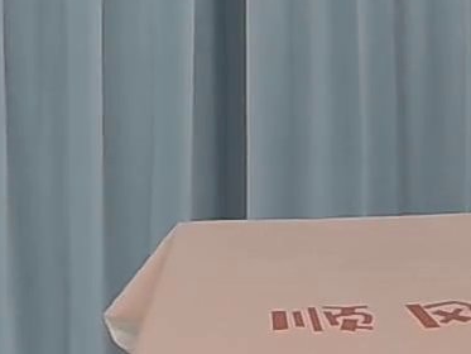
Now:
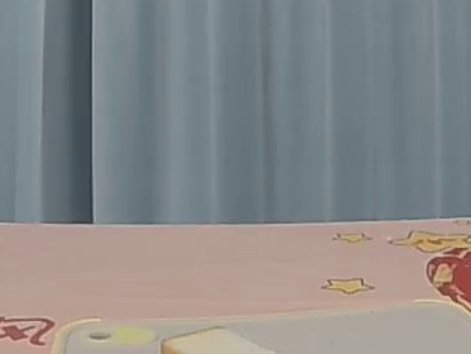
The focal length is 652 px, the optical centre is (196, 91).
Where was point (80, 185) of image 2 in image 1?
[225, 183]
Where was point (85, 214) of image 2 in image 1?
[231, 213]
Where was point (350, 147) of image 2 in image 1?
out of view
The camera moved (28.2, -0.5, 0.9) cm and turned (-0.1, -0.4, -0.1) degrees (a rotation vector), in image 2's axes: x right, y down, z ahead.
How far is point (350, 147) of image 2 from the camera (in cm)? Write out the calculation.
Match in image 1: out of view, so can't triangulate
Depth ≈ 118.1 cm
